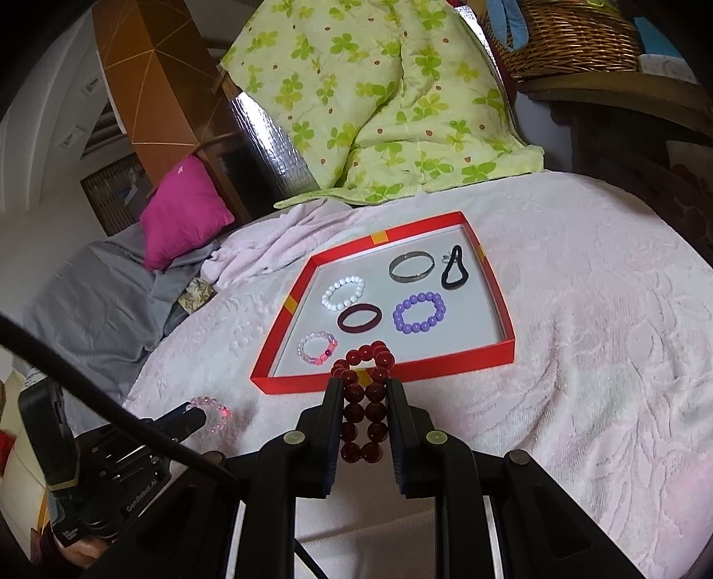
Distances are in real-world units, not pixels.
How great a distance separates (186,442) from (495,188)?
0.717 metres

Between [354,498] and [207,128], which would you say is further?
[207,128]

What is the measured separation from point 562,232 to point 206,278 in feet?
2.829

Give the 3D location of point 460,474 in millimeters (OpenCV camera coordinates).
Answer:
(27, 43, 61)

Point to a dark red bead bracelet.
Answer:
[365, 395]

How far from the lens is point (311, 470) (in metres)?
0.071

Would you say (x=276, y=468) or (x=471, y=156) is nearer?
(x=276, y=468)

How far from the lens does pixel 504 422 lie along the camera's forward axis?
17.1 centimetres

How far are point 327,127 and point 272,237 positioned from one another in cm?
47.1

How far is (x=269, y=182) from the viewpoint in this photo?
103.1 cm

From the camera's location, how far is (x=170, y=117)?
0.659m

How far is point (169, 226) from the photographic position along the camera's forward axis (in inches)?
28.78

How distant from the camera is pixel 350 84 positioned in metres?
0.644

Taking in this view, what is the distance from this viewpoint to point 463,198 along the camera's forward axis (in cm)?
50.0

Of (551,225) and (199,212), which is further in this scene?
(199,212)

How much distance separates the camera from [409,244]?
0.410 metres

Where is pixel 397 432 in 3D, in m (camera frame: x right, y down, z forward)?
(0.012, 0.040, 0.086)

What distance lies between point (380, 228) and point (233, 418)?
0.431 m
